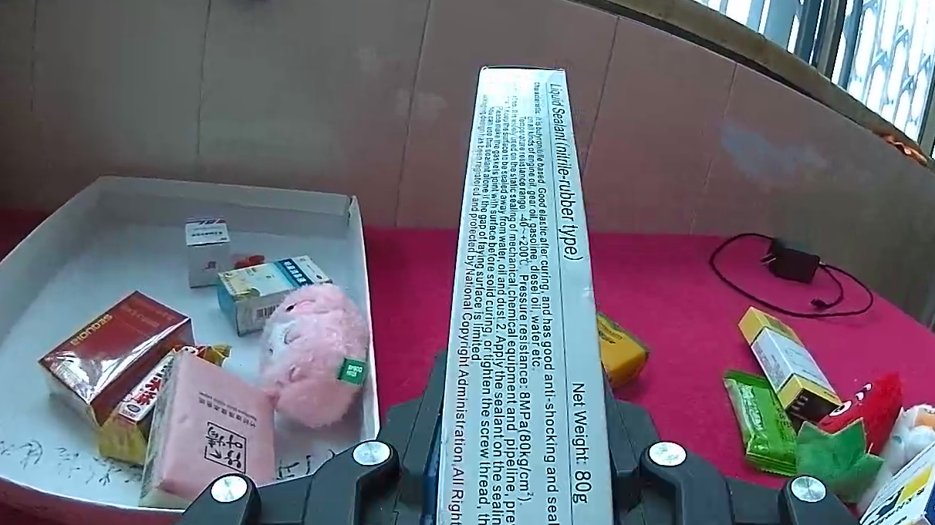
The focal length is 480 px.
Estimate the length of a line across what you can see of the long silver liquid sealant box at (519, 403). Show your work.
Actual size: about 2.8 cm
Endpoints: (443, 403), (604, 403)
Size in pixels = 604 - 443 = 161 px
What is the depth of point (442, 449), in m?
0.075
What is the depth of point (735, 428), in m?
0.276
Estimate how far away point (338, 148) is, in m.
0.404
